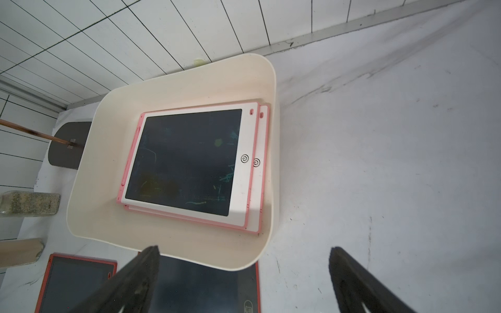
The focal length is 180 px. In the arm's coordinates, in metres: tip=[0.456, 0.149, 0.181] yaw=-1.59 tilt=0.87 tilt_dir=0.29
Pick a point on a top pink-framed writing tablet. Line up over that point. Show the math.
Top pink-framed writing tablet: pixel (188, 172)
Where the gripper would land: (285, 238)
Error right in the picture ≈ -0.156 m
Error up in the picture ≈ 0.095 m
Picture right, in the arm's axes = (cos(yaw), sin(yaw)) = (cos(-1.59), sin(-1.59)) = (-0.019, -1.000)
Picture up, in the arm's axes = (-sin(yaw), cos(yaw)) = (1.000, -0.019)
Move = error right × picture right + error up × picture up = -0.156 × (-0.019, -1.000) + 0.095 × (1.000, -0.019) = (0.098, 0.154) m
Goal = tip + move = (0.456, 0.149) + (0.098, 0.154) = (0.554, 0.303) m
Length of the move = √(0.098² + 0.154²) = 0.183 m
Already lined up (within 0.02 m)? 0.183 ≥ 0.02, so no
